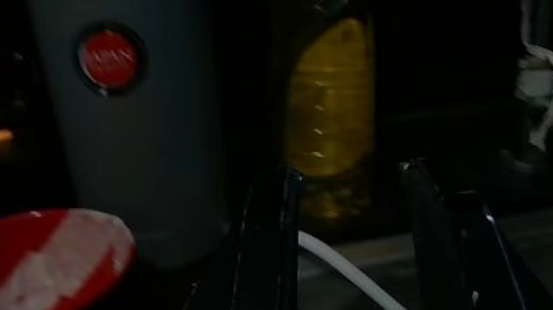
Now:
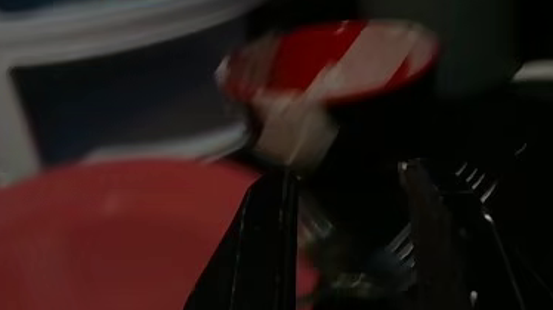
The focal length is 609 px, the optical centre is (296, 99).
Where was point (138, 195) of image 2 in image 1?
out of view
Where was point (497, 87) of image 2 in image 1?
[218, 247]
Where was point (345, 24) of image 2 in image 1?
[49, 208]
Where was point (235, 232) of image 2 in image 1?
on the gripper
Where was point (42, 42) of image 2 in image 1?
out of view
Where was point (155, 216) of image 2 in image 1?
out of view
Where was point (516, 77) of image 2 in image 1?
hidden
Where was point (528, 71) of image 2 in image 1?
hidden
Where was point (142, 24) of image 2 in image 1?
out of view
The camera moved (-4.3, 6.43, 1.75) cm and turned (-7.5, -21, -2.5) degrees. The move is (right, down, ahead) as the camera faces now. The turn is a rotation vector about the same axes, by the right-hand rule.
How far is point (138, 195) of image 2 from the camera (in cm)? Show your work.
Match in image 1: out of view, so can't triangulate
Depth ≈ 34.3 cm
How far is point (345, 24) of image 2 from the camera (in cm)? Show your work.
Match in image 1: (49, 208)
Lens distortion: small
Without the rotation = (49, 208) rotated by (7.5, 21, 2.5) degrees = (284, 116)
Shift in y = 116 − 24 = 92 px
Pixels from centre = 116 − 99 = 17 px
Depth = (focal length × move down − pixels from centre × move ahead) / shift = (609 × 6.43 − 17 × 1.75) / 92 = (3915.87 − 29.75) / 92 = 3886.12 / 92 = 42.2 cm
